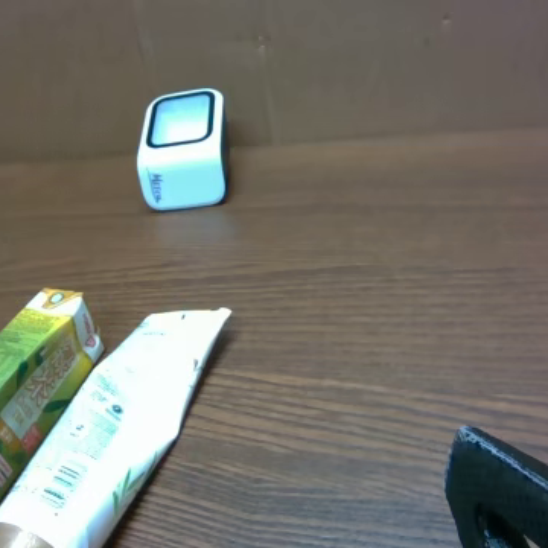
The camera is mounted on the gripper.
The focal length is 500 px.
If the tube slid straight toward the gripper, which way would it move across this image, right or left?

right

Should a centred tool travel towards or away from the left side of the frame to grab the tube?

towards

